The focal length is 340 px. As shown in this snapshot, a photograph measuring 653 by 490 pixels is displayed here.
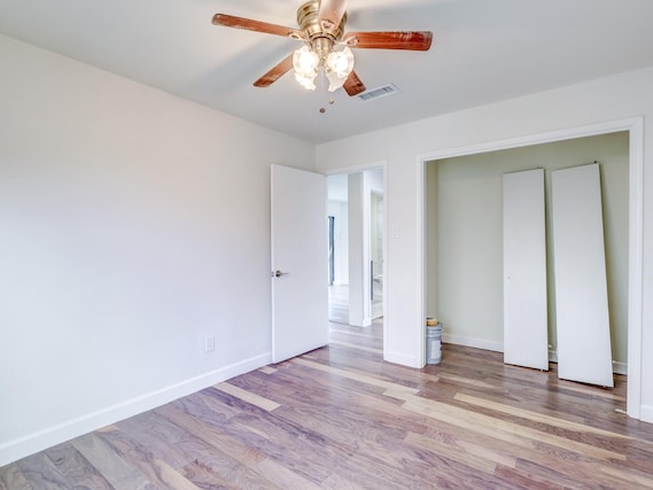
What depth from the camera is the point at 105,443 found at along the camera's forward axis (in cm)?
211

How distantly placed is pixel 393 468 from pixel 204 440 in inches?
47.1

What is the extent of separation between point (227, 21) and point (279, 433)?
7.75 feet

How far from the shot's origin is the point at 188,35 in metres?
1.91

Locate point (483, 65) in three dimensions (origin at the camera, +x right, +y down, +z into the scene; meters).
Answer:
(1.06, -1.22, 2.30)

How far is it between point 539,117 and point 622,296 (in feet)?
6.06

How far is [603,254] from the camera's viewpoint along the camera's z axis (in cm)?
305

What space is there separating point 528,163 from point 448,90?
1572 millimetres

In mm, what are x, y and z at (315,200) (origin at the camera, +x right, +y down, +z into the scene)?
(-137, -519, 3883)

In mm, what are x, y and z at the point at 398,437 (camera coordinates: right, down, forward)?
(465, 1247, 2176)

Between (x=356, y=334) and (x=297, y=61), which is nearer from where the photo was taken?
(x=297, y=61)

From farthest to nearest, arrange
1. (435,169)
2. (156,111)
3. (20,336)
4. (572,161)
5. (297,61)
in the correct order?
(435,169) → (572,161) → (156,111) → (20,336) → (297,61)

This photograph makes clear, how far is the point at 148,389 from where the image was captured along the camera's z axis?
255 centimetres

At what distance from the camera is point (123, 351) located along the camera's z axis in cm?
240

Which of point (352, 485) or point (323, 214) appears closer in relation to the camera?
point (352, 485)

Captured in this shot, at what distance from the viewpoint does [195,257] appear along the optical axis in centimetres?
286

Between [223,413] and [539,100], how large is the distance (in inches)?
137

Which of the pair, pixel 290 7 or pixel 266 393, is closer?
pixel 290 7

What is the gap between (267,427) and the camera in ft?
7.57

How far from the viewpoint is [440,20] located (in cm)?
181

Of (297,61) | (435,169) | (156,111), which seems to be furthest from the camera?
(435,169)

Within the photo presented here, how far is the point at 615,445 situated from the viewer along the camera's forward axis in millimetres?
2072

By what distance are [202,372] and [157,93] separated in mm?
2332
